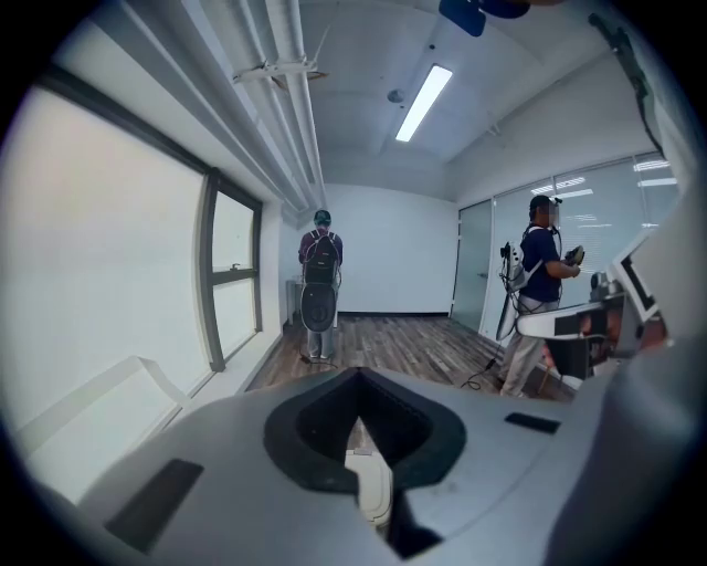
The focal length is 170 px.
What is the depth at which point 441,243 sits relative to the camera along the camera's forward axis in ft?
10.33

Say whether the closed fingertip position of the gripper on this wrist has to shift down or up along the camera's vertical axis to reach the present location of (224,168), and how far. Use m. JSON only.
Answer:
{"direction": "up", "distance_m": 0.978}

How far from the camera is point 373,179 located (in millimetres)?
2927

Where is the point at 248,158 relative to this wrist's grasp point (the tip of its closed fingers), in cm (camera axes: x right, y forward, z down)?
(-88.5, 92.0, -107.1)

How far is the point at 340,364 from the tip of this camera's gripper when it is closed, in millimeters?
1771

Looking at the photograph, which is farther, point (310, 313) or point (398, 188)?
point (398, 188)

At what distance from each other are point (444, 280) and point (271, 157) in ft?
11.54

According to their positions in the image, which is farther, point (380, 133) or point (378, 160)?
point (378, 160)

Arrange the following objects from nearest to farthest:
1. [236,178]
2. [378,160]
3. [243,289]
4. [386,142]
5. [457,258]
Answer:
[236,178] < [243,289] < [386,142] < [378,160] < [457,258]

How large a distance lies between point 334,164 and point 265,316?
299.9 centimetres

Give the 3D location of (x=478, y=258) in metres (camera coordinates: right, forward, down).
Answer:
(2.229, 2.603, -0.456)

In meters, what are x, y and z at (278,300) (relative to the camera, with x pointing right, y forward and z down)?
(-1.014, 2.082, 0.223)

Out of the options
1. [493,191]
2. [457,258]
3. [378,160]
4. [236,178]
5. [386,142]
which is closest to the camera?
[236,178]

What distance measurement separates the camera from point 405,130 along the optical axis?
1686mm

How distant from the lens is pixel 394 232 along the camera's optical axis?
3065 millimetres

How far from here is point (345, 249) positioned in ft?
10.00

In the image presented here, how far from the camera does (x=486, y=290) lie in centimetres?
238.4

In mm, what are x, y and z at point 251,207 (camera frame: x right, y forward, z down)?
(-1223, 1670, -893)

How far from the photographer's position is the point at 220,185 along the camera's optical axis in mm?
1065

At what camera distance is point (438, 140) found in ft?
7.49

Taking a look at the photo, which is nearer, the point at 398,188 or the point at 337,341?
the point at 337,341

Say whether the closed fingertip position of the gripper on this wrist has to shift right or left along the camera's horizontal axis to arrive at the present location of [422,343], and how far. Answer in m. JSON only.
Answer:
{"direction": "right", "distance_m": 0.944}

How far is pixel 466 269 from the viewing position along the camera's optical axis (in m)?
2.92

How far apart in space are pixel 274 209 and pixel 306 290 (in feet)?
3.98

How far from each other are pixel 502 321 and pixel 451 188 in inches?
122.48

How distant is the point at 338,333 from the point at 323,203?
7.130 ft

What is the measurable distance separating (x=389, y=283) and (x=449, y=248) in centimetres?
148.2
